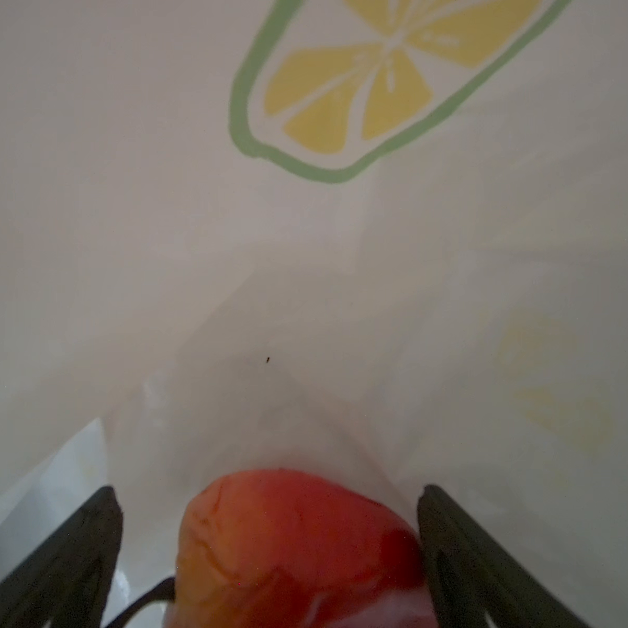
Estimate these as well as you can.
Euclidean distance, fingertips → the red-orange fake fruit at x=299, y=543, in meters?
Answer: 0.014 meters
